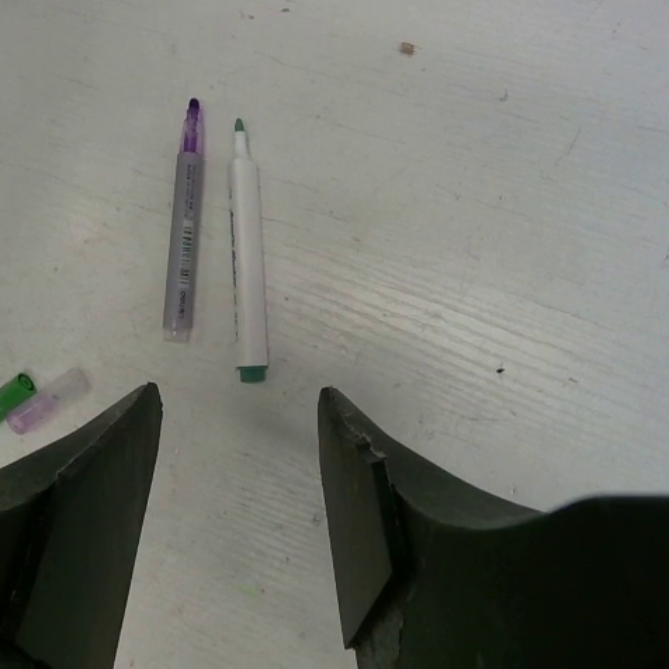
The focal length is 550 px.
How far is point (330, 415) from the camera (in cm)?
12.6
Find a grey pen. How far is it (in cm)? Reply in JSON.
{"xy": [190, 163], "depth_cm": 23.4}
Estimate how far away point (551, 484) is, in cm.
21.0
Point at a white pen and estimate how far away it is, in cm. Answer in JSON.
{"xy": [249, 278], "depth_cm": 22.9}
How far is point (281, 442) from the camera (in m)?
0.231
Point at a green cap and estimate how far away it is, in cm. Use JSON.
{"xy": [252, 374], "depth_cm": 22.9}
